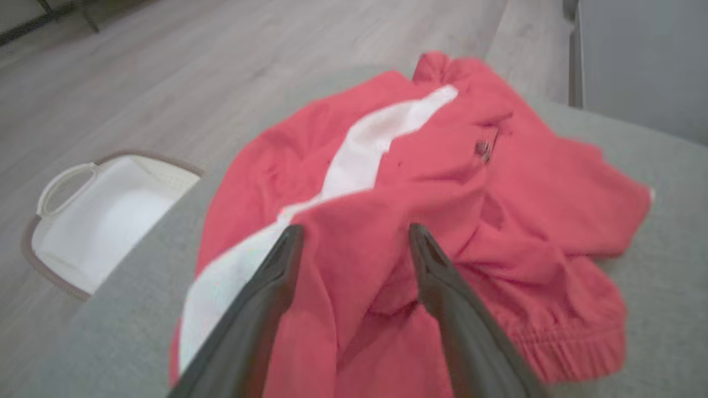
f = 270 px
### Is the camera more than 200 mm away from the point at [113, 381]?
no

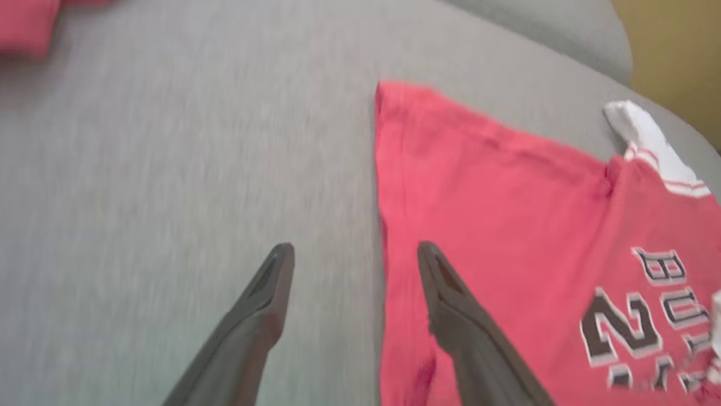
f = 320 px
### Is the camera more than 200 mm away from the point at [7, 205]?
no

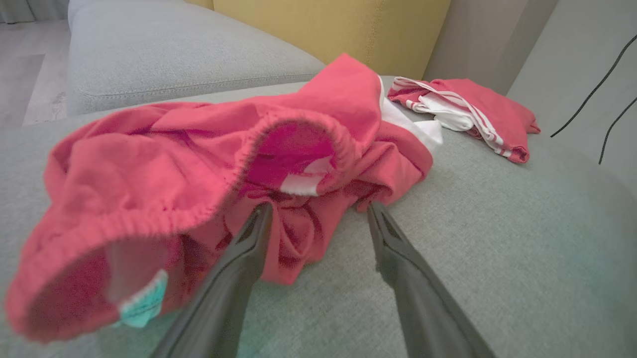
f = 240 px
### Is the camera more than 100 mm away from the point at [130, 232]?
no

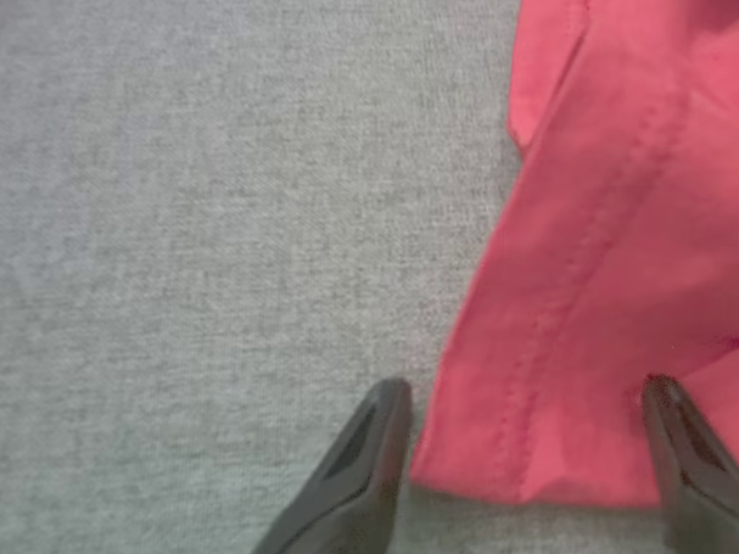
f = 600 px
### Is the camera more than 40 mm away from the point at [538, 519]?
yes

